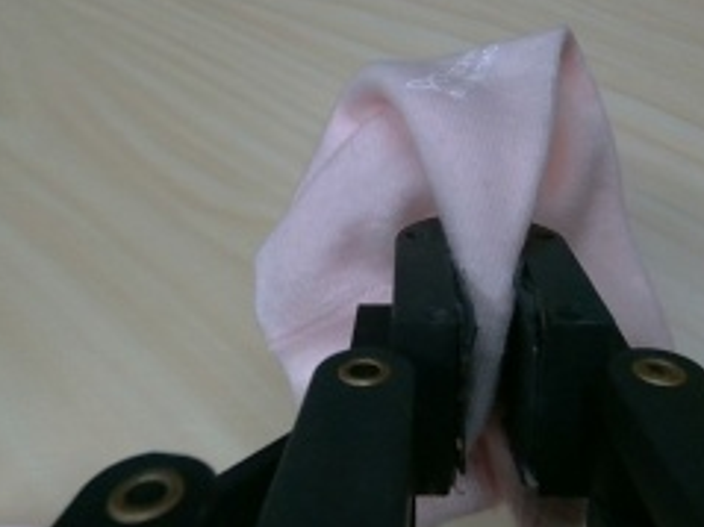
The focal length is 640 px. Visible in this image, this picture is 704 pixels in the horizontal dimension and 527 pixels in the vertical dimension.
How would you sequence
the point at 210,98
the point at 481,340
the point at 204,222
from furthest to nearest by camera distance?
the point at 210,98, the point at 204,222, the point at 481,340

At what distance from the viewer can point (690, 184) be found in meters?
0.177

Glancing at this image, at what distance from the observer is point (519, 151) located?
0.308ft

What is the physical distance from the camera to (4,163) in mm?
264

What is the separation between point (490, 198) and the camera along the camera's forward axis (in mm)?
91

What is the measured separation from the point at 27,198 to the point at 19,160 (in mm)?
22

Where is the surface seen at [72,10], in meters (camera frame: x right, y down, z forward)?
(-0.125, -0.115, 0.296)

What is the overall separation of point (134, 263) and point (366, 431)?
0.179 meters

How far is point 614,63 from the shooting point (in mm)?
202

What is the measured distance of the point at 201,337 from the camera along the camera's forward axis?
20.3 cm

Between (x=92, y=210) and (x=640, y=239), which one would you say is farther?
(x=92, y=210)

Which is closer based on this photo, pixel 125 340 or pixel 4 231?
pixel 125 340

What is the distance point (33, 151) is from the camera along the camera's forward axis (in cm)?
26.2

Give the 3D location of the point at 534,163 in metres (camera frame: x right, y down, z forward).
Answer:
(0.027, -0.015, 0.093)

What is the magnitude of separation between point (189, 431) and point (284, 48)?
14.4 cm

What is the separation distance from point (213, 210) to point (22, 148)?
0.097m

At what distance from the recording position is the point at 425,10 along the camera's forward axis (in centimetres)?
23.6
